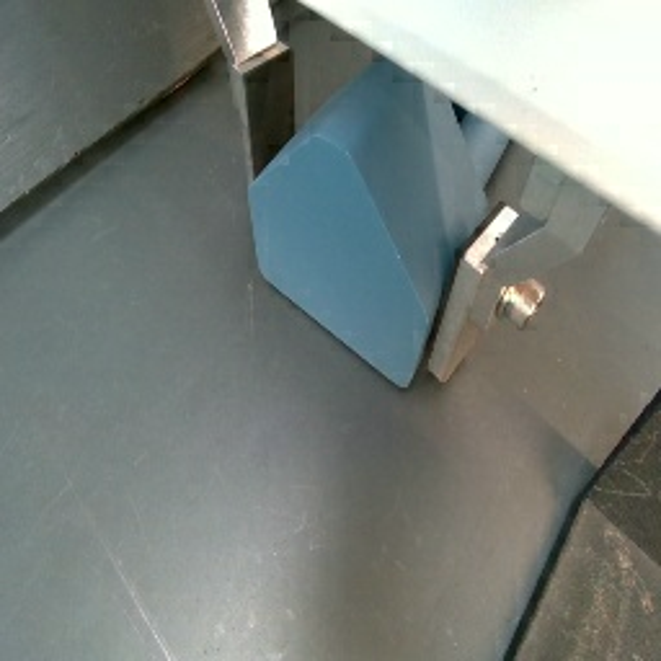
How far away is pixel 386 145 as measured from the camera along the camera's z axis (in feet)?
0.32

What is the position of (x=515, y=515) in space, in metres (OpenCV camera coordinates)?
(0.057, 0.041, 0.119)

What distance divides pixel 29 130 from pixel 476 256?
0.573 ft

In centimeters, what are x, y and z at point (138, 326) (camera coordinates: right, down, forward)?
(-6.8, -0.2, 14.8)

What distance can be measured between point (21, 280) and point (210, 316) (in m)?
0.08

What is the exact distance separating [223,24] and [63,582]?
14.1 cm

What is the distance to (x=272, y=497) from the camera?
0.12 metres

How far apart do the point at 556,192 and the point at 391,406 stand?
6.8cm

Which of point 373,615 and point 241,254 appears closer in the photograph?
point 373,615

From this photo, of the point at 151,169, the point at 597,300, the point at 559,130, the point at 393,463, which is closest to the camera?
the point at 559,130

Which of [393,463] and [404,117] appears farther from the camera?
[393,463]

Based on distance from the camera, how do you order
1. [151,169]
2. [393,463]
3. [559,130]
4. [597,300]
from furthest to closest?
1. [151,169]
2. [597,300]
3. [393,463]
4. [559,130]

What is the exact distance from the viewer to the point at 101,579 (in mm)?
116

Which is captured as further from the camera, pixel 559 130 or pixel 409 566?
pixel 409 566

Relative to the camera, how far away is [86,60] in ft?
0.56

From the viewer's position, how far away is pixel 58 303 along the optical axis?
0.15 meters

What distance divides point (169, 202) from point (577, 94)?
152 mm

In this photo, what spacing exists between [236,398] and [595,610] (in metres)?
0.11

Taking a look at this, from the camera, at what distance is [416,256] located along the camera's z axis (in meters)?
0.10

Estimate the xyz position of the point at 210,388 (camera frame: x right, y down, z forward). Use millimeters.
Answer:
(-38, 14, 138)

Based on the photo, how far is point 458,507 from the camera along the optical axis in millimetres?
121

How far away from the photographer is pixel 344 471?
126 millimetres

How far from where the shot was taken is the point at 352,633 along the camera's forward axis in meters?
0.11
